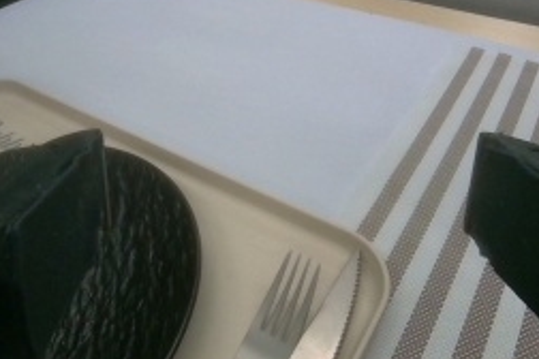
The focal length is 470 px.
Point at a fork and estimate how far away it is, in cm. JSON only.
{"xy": [279, 319], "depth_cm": 22.8}
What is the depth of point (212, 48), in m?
0.457
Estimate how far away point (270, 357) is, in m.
0.214
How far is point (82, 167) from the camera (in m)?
0.083
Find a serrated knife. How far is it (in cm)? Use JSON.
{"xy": [324, 340], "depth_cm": 21.4}
